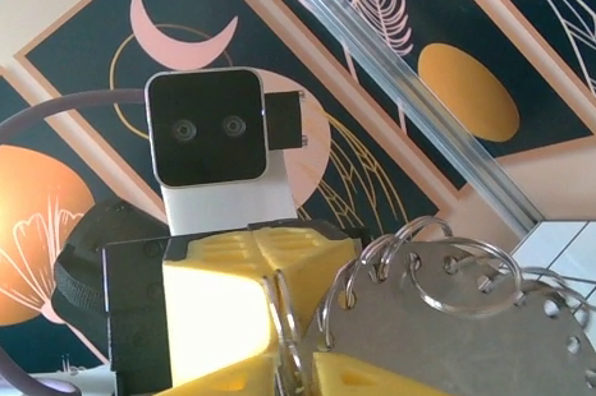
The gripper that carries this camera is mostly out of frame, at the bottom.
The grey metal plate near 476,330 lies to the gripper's right.
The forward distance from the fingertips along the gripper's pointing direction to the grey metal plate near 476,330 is 0.7 inches.
